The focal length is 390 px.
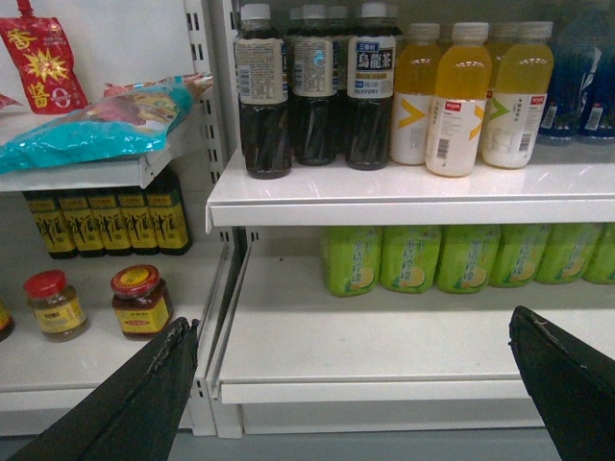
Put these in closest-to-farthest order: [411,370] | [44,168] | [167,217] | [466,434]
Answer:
[44,168] → [411,370] → [466,434] → [167,217]

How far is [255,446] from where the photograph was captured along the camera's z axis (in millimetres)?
679

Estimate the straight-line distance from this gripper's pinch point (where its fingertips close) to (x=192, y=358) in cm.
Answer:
4.1

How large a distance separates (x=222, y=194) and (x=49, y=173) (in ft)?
0.624

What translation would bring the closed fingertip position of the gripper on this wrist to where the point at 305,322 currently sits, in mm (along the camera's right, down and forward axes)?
(-24, 123, 573)

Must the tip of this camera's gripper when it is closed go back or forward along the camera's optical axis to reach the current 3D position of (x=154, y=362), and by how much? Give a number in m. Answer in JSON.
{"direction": "back", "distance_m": 0.021}

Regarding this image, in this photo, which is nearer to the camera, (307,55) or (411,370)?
(307,55)

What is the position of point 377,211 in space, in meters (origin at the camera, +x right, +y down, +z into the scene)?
(0.078, -0.033, 0.479)

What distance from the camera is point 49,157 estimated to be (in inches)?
16.23

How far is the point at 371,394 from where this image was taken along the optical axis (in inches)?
22.66

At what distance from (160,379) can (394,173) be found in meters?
0.507

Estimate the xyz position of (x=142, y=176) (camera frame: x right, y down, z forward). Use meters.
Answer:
(-0.196, -0.071, 0.444)

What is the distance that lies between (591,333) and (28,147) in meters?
0.838

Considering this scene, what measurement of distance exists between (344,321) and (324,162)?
0.275 m

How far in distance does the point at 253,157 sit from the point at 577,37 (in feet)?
1.735

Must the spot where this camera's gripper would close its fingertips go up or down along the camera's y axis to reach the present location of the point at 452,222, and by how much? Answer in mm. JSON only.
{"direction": "up", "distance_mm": 43}

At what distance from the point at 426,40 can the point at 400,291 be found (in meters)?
0.421

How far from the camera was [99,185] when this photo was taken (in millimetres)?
443

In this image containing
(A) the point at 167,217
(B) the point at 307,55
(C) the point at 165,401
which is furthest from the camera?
(A) the point at 167,217

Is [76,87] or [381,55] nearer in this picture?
[381,55]

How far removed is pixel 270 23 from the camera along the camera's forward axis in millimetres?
475

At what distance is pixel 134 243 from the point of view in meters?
0.836

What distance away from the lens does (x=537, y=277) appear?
29.26 inches

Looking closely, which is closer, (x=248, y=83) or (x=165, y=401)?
(x=165, y=401)

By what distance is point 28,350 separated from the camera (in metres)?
0.627

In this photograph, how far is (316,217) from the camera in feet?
1.593

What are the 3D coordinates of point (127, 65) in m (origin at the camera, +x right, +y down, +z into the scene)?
(-0.341, -0.318, 0.709)
